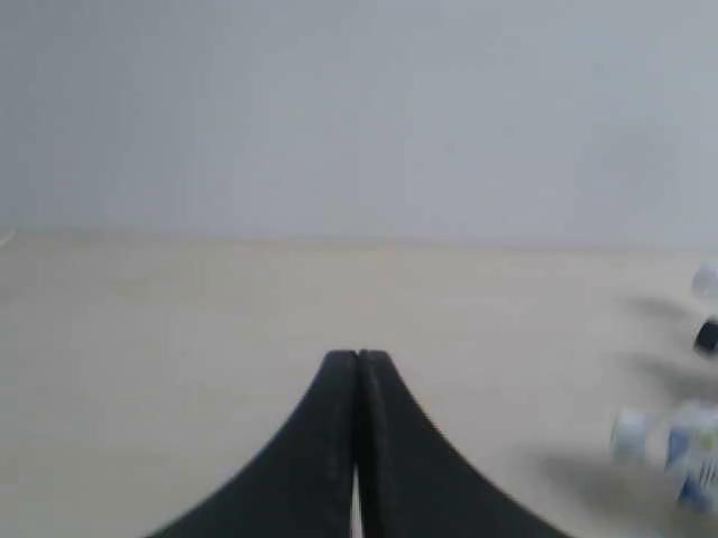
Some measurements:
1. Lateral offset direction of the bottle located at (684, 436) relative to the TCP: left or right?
right
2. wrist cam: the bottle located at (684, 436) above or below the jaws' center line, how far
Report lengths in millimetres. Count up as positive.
-174
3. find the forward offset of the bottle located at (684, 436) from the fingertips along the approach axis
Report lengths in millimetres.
196
